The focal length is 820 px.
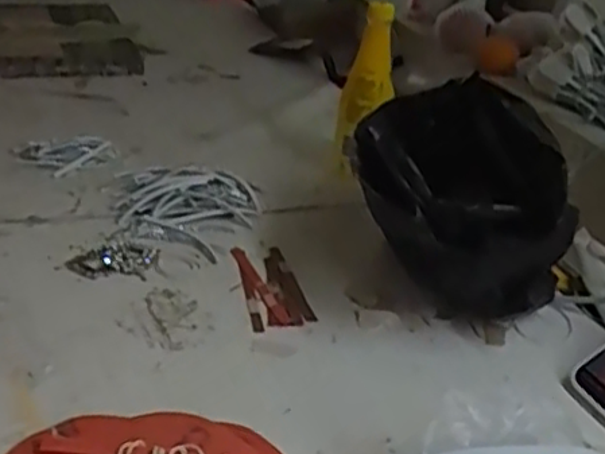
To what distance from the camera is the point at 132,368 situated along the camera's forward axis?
0.65 m

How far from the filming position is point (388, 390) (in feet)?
2.11

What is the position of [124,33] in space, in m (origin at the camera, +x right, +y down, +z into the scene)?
(-0.329, -0.359, 1.516)

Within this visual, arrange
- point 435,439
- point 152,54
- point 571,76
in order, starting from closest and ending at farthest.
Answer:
point 435,439 < point 571,76 < point 152,54

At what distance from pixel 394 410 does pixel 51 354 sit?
0.27 meters

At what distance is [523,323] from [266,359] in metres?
0.25

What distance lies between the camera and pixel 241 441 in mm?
580

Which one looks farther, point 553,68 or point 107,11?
point 107,11

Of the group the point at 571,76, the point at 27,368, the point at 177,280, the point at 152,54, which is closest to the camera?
the point at 27,368

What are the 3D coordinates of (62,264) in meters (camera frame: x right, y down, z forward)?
(-0.232, 0.036, 0.783)

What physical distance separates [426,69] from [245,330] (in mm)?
848

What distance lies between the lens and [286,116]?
127.7cm

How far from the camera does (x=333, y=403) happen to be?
62.8 cm

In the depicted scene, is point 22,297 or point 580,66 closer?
point 22,297

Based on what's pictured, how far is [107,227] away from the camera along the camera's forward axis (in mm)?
872

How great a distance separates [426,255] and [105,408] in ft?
0.95

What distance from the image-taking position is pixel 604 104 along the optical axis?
1074 millimetres

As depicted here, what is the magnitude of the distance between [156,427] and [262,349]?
0.14 m

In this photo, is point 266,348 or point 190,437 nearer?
point 190,437

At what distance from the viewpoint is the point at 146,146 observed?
3.779ft

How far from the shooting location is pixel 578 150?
978 millimetres

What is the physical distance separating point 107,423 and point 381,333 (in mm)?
263

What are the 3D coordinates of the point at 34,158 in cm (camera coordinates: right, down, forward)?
(-33.4, -8.6, 101.1)
